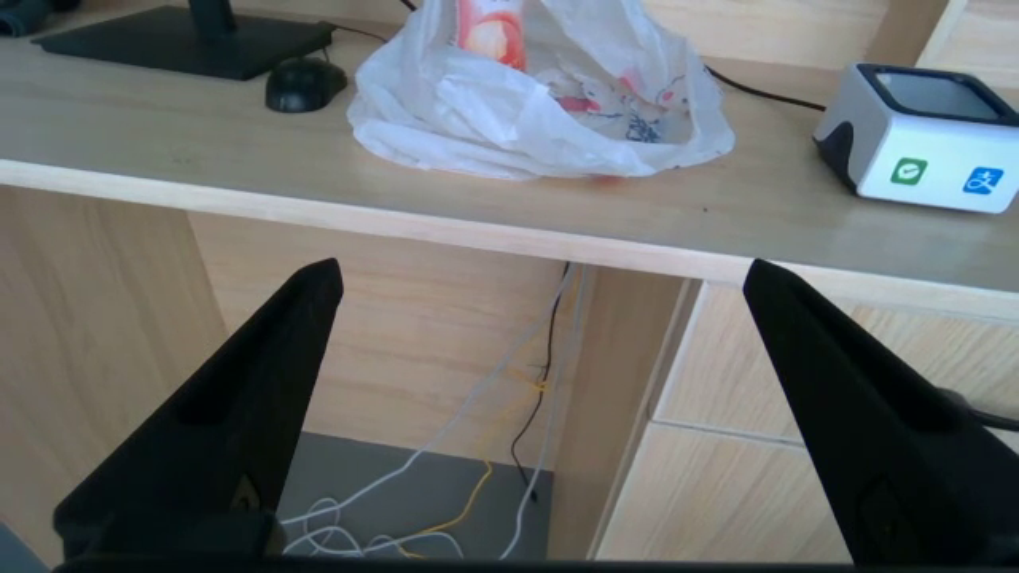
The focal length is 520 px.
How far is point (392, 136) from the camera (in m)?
0.35
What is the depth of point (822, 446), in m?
0.10
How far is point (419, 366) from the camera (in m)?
1.02
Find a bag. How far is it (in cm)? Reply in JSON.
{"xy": [542, 96], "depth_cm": 27.1}
